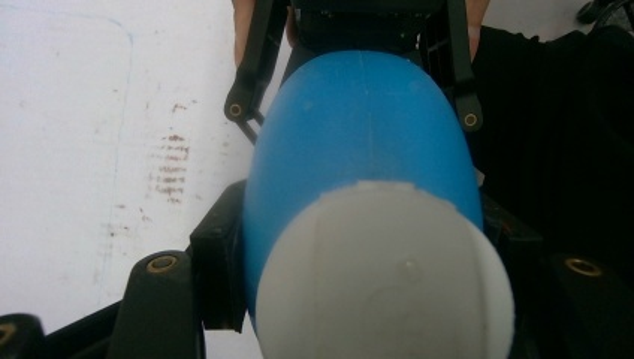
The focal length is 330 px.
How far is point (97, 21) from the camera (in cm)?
35.0
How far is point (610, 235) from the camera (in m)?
0.31
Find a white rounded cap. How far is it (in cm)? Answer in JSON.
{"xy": [383, 281], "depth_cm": 5.3}
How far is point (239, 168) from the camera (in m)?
0.35
